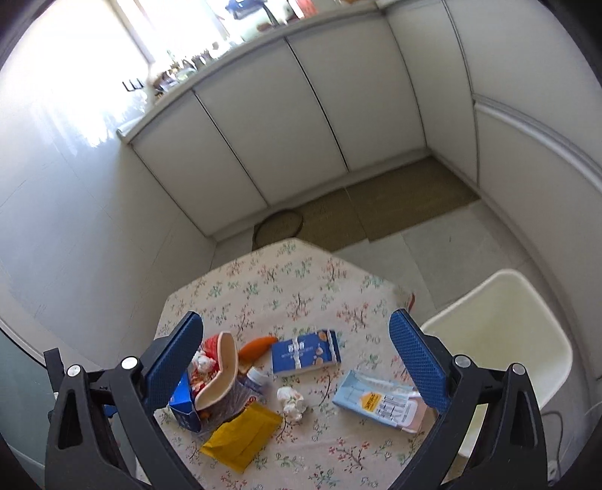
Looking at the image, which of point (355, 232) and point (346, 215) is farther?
point (346, 215)

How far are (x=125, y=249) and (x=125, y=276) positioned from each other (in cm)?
10.2

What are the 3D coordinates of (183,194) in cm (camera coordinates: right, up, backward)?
(-54.0, 26.3, -99.4)

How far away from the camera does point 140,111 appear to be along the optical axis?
866 millimetres

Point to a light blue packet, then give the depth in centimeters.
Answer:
[380,401], 22.6 centimeters

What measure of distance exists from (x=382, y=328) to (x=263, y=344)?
19.8cm

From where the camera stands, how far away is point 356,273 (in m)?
0.424

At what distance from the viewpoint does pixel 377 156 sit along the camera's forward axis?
923 mm

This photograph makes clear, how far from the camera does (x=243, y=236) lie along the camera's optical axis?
117.7 centimetres

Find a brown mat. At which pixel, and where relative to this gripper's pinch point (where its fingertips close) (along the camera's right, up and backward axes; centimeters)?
[376, 211], offset (31.4, 18.5, -73.9)

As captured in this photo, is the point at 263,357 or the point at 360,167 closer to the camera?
the point at 263,357

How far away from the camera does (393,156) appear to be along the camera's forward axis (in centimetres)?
91.9

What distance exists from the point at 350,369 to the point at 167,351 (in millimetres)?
286

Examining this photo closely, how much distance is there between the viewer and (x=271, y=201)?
1065 mm

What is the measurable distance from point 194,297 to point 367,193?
0.796m

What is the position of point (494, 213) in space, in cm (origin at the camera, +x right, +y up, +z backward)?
(69.9, 12.5, -58.9)

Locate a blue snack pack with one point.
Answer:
(307,352)

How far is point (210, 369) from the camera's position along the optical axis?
0.325 metres

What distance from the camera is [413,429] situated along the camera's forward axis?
176 millimetres

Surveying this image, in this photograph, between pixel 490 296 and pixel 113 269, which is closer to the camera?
pixel 490 296

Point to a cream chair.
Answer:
[504, 339]

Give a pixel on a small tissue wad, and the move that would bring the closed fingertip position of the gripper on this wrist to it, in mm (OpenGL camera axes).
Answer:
(292, 401), offset (-7, -175, -143)

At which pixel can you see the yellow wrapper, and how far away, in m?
(241,437), 0.241 m
